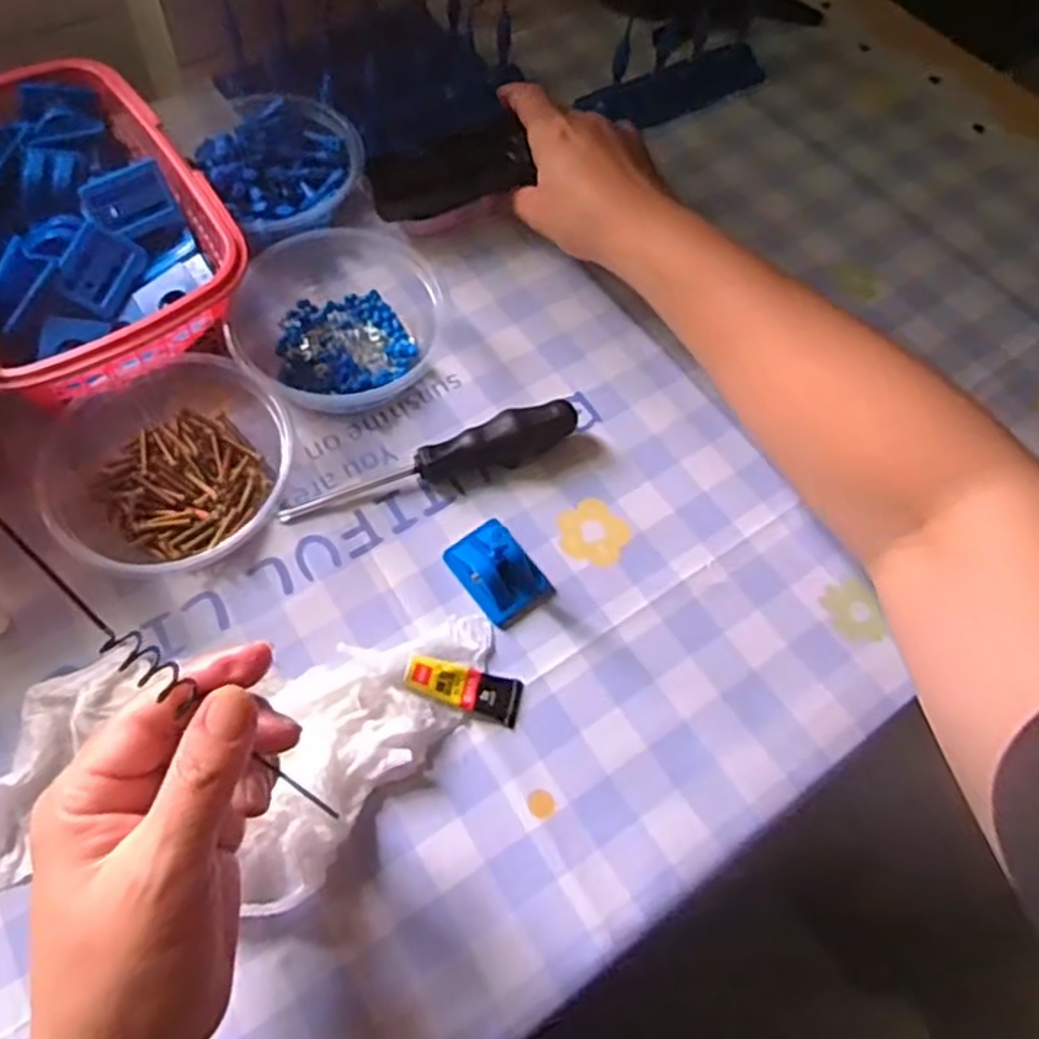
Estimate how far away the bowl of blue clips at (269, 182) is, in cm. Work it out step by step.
Opposite edges: (225, 205), (348, 121)
True size across the line of sight ≈ 9.3 cm
Apparent size = √((348 - 225)² + (205 - 121)²) = 149 px
Focal length ≈ 810 px
Depth = focal length × true size / apparent size = 810 × 9.3 / 149 = 50.6 cm
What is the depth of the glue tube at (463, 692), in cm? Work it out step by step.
Opposite edges: (404, 674), (520, 706)
True size across the line of sight ≈ 5.4 cm
Apparent size = √((520 - 404)² + (706 - 674)²) = 120 px
Depth = focal length × true size / apparent size = 810 × 5.4 / 120 = 36.5 cm
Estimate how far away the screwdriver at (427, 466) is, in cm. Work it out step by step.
Opposite edges: (287, 524), (568, 400)
True size across the line of sight ≈ 15.8 cm
Apparent size = √((568 - 287)² + (524 - 400)²) = 307 px
Depth = focal length × true size / apparent size = 810 × 15.8 / 307 = 41.7 cm
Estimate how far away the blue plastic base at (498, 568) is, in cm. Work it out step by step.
Opposite edges: (466, 534), (529, 613)
True size across the line of sight ≈ 4.9 cm
Apparent size = √((529 - 466)² + (613 - 534)²) = 101 px
Depth = focal length × true size / apparent size = 810 × 4.9 / 101 = 39.3 cm
